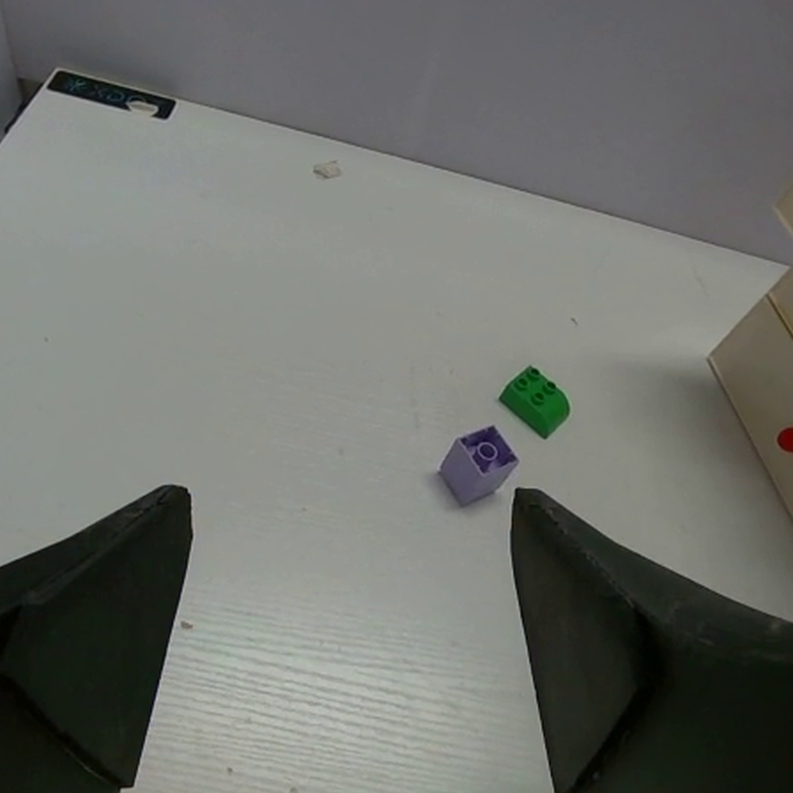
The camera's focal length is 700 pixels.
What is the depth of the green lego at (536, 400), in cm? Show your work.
True span ≈ 4.7 cm
Opposite edges: (513, 380), (561, 422)
Span in pixels = √((561 - 513)² + (422 - 380)²) = 64 px
Distance from the camera = focal length · true span / span in pixels = 700 · 4.7 / 64 = 51.4 cm
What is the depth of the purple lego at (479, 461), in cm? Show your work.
True span ≈ 4.7 cm
Opposite edges: (448, 484), (506, 443)
Span in pixels = √((506 - 448)² + (484 - 443)²) = 71 px
Distance from the camera = focal length · true span / span in pixels = 700 · 4.7 / 71 = 46.3 cm
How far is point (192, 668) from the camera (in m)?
0.38
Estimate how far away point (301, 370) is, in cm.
50.7
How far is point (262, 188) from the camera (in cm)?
61.3
